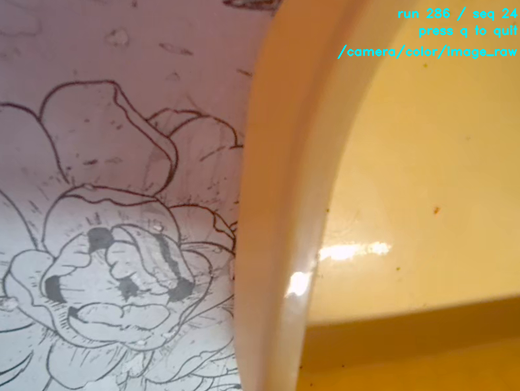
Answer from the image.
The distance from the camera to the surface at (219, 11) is 0.11 m.
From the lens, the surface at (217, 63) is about 0.11 m away.
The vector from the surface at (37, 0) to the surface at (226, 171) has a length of 0.06 m.
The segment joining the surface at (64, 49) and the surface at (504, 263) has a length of 0.16 m.
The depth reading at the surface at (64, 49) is 0.10 m.
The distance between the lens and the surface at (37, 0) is 0.10 m.
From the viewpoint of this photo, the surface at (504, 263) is 0.16 m away.
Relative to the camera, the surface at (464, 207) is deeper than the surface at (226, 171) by 0.02 m.
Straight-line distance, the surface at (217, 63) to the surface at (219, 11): 0.01 m.
